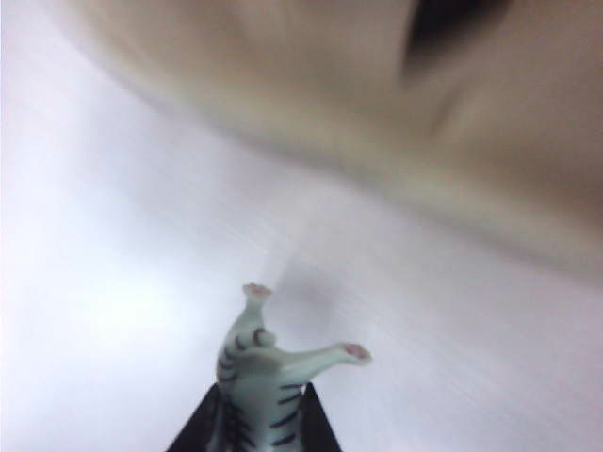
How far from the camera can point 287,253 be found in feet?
0.451

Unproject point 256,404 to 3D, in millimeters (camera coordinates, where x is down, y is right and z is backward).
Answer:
(36, -10, -87)

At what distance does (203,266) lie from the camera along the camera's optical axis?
0.495ft

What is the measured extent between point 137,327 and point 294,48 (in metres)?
0.118

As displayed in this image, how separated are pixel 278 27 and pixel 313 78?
1.7 cm

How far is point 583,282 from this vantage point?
108mm

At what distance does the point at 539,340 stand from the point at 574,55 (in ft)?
0.234

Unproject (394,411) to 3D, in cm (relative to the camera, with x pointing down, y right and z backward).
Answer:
(5.8, 2.7, -13.3)

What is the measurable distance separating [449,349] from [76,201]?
0.145 metres

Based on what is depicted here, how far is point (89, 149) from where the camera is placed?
0.161 metres

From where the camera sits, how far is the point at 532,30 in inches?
3.91

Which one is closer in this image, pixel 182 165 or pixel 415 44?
pixel 415 44

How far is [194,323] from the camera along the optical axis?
6.14 inches

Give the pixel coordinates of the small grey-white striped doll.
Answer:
[256,369]

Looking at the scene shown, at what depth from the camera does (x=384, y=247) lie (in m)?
0.125

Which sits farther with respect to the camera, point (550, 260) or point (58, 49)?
point (58, 49)

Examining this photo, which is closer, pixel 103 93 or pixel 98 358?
pixel 103 93

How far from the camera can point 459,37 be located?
0.346ft
